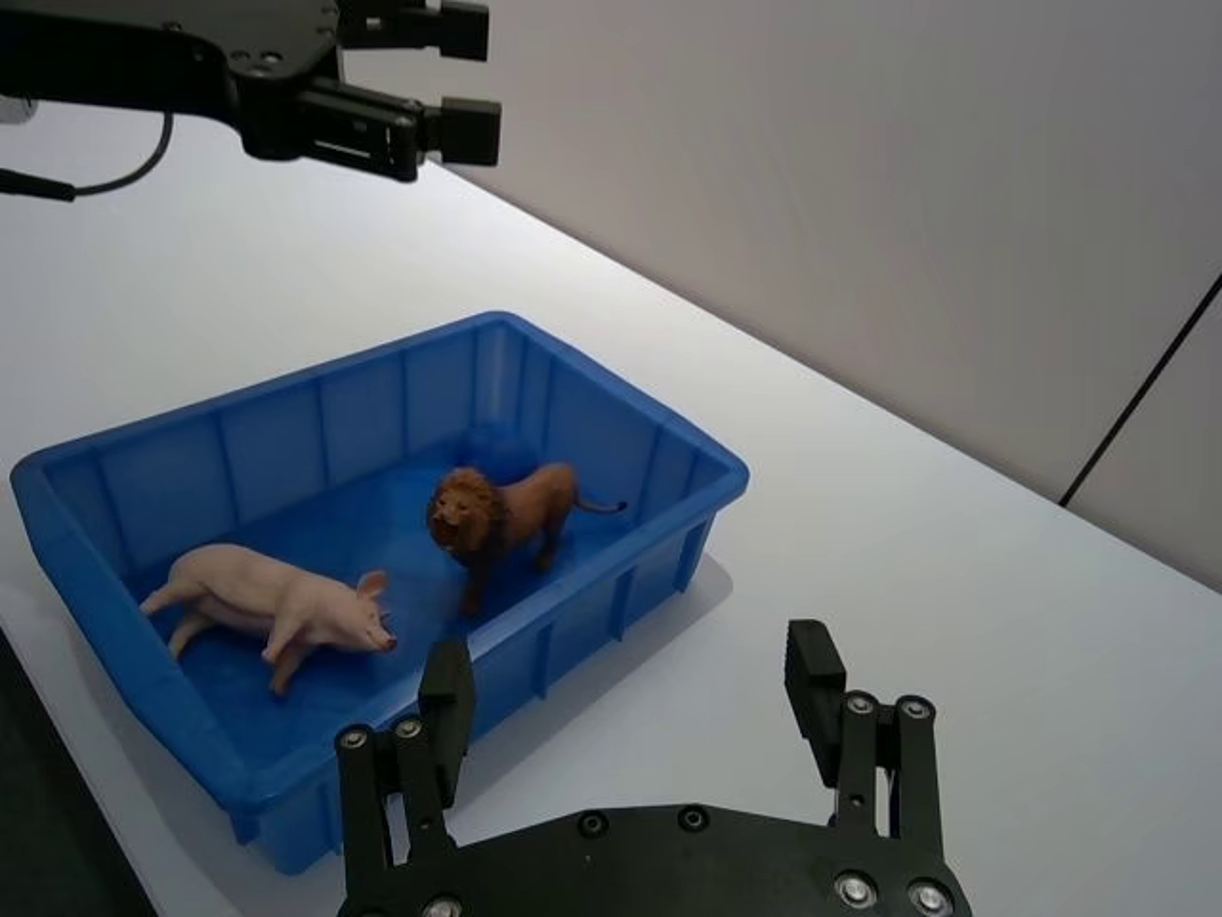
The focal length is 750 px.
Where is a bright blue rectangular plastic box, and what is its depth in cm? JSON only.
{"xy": [631, 423], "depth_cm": 37.7}
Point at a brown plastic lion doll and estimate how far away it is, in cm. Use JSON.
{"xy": [499, 522], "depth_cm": 31.8}
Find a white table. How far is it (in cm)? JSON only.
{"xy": [917, 518], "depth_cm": 45.2}
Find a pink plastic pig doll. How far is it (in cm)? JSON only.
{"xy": [277, 606], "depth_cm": 29.0}
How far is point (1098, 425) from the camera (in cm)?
46.1
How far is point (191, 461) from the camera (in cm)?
31.8
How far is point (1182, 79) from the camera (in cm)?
37.7
